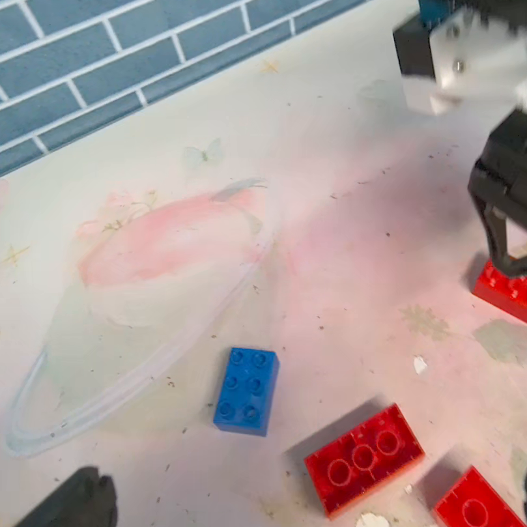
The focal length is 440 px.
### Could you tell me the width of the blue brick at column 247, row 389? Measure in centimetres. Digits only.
3.5

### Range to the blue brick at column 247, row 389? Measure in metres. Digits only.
0.283

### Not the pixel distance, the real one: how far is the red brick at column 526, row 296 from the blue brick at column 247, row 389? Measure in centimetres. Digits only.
19.6

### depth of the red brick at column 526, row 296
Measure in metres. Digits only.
0.300

